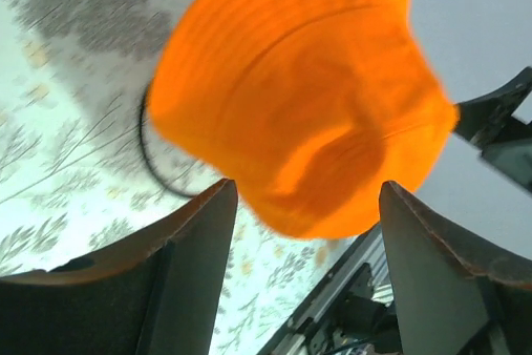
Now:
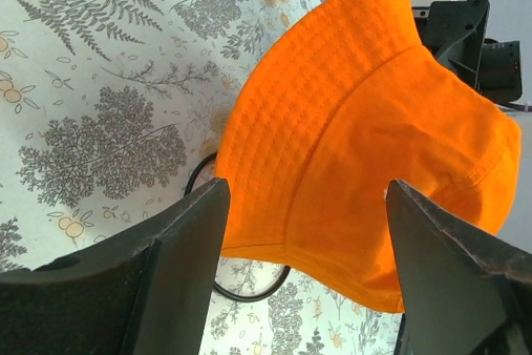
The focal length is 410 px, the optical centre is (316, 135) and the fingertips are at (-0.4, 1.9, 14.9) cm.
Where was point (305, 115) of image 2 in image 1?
[265, 24]
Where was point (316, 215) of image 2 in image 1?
[244, 119]
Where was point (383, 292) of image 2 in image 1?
[277, 210]
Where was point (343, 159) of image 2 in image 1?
[282, 75]
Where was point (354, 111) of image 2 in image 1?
[309, 38]
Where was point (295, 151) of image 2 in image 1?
[243, 53]
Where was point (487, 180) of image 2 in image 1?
[396, 138]
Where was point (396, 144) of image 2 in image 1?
[331, 78]
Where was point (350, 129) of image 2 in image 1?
[299, 52]
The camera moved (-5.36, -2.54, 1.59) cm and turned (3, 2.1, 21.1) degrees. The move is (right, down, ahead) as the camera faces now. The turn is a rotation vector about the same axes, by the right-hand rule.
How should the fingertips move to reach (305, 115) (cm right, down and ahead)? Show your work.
In image 1: (265, 24)
Lens distortion: small
With the camera's turn undone = (265, 24) rotated by (-3, -2.1, -21.1) degrees = (218, 74)
Shift in x = 218 - 305 = -87 px
Pixels from centre = 218 - 316 = -98 px
Depth = (focal length * move right - pixels from centre * move ahead) / shift = (410 * (-5.36) - (-98) * 1.59) / (-87) = (-2197.6 - (-155.82)) / (-87) = -2041.78 / (-87) = 23.5 cm
Right of the camera = (x - centre x) * depth / focal length = (305 - 316) * 23.5 / 410 = -0.6 cm
Down from the camera = (y - centre y) * depth / focal length = (115 - 135) * 23.5 / 410 = -1.1 cm
Offset = (right, down, depth) - fingertips = (-0.6, -1.1, 23.5) - (-0.4, 1.9, 14.9) = (-0.2, -3.0, 8.6) cm
If I closed now, would that point be between the fingertips? no
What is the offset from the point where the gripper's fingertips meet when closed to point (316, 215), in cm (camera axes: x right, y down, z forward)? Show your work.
In image 1: (244, 119)
Lens distortion: small
With the camera's turn undone = (244, 119) rotated by (-3, -2.1, -21.1) degrees = (232, 170)
Shift in x = 232 - 316 = -84 px
Pixels from centre = 232 - 316 = -84 px
Depth = (focal length * move right - pixels from centre * move ahead) / shift = (410 * (-5.36) - (-84) * 1.59) / (-84) = (-2197.6 - (-133.56)) / (-84) = -2064.04 / (-84) = 24.6 cm
Right of the camera = (x - centre x) * depth / focal length = (316 - 316) * 24.6 / 410 = 0.0 cm
Down from the camera = (y - centre y) * depth / focal length = (215 - 135) * 24.6 / 410 = 4.8 cm
Offset = (right, down, depth) - fingertips = (0.0, 4.8, 24.6) - (-0.4, 1.9, 14.9) = (0.4, 2.9, 9.7) cm
If I closed now, would that point be between the fingertips? no
